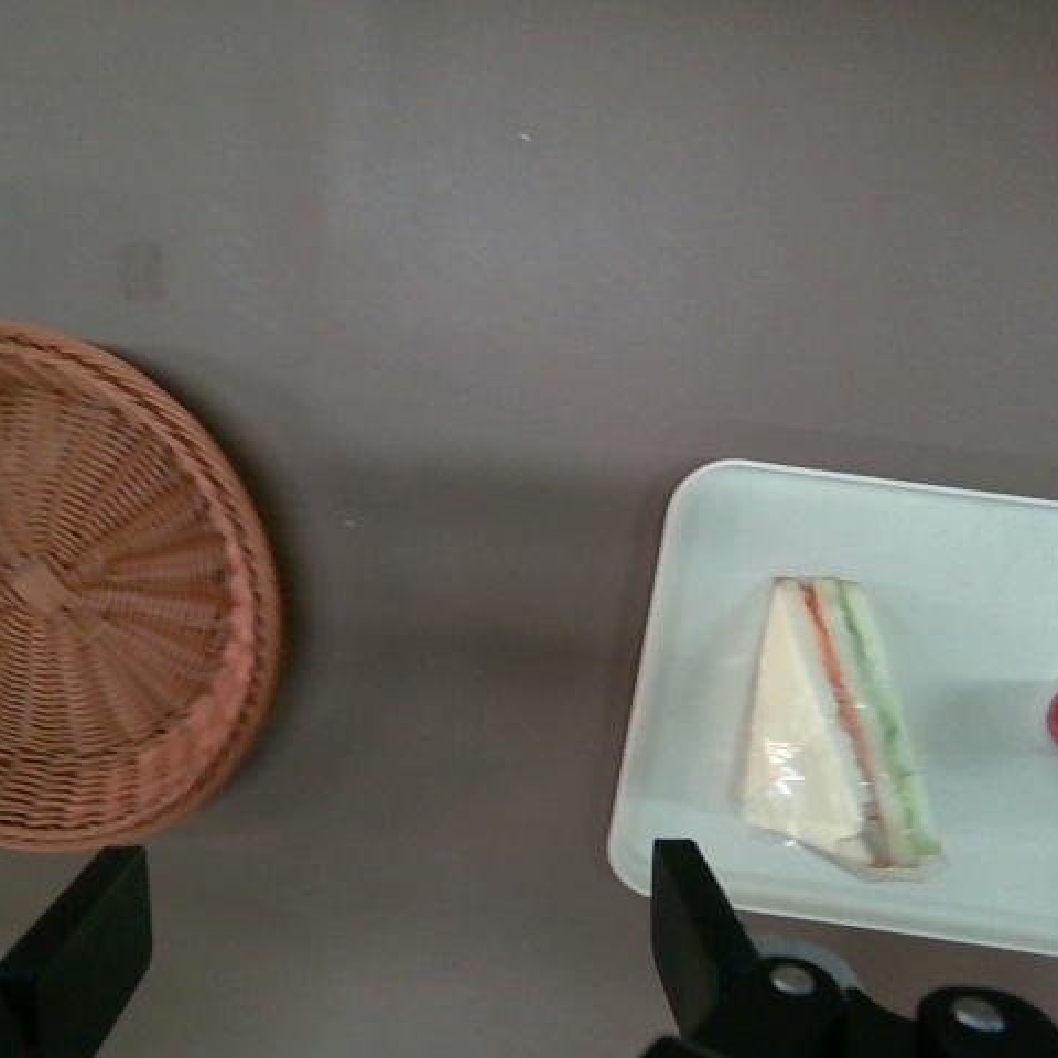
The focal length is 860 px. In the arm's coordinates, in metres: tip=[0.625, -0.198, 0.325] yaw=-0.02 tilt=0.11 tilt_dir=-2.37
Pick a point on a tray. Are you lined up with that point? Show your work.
Tray: pixel (1026, 574)
Where the gripper would land: (477, 497)
Error right in the picture ≈ 0.293 m
Error up in the picture ≈ -0.038 m
Picture right, in the arm's axes = (cos(yaw), sin(yaw)) = (cos(-0.02), sin(-0.02)) = (1.000, -0.020)
Picture up, in the arm's axes = (-sin(yaw), cos(yaw)) = (0.020, 1.000)
Move = error right * picture right + error up * picture up = 0.293 * (1.000, -0.020) + (-0.038) * (0.020, 1.000) = (0.292, -0.044) m
Goal = tip + move = (0.625, -0.198) + (0.292, -0.044) = (0.917, -0.242) m
Length of the move = sqrt(0.292^2 + (-0.044)^2) = 0.295 m
Lined up (within 0.02 m)? 0.295 >= 0.02, so no
